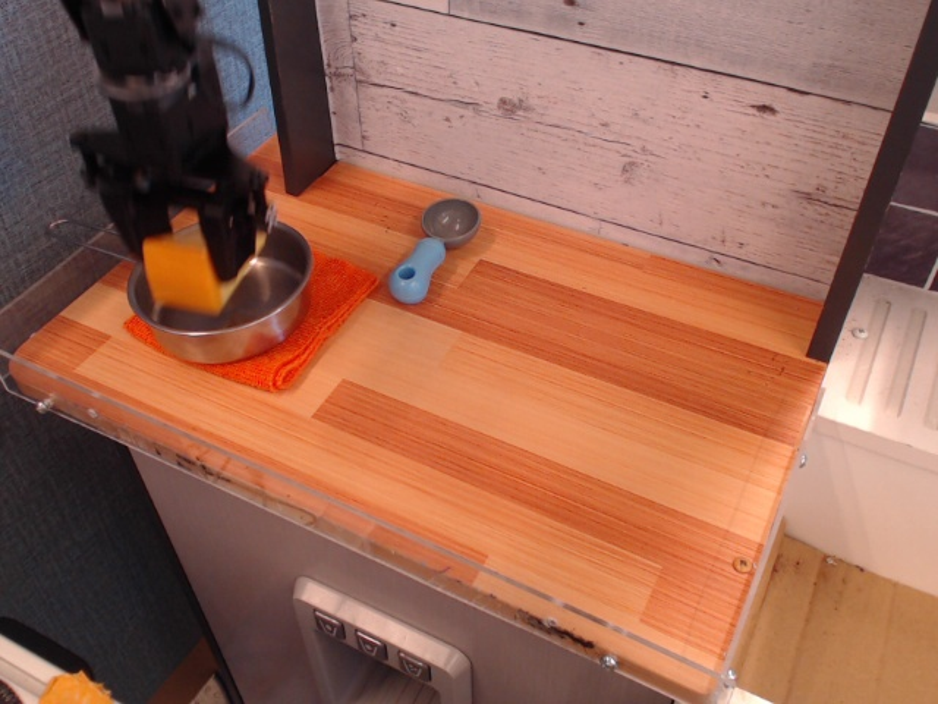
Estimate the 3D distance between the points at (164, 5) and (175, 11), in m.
0.006
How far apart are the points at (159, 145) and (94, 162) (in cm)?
5.8
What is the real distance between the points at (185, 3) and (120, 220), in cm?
11.7
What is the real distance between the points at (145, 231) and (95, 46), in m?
0.110
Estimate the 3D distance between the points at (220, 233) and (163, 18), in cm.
9.8
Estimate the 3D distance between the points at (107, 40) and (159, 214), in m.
0.113
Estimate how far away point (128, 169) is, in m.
0.436
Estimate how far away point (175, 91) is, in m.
0.390
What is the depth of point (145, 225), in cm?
45.4
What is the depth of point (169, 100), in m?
0.388
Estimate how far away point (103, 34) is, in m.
0.364
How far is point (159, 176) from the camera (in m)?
0.411
